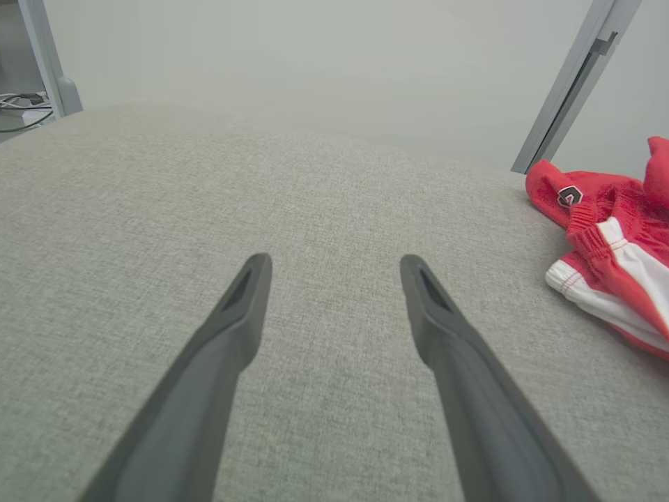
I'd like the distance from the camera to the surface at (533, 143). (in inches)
24.3 inches
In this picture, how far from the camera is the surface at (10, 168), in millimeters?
267 millimeters
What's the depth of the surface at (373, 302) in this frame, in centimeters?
19.3 centimeters
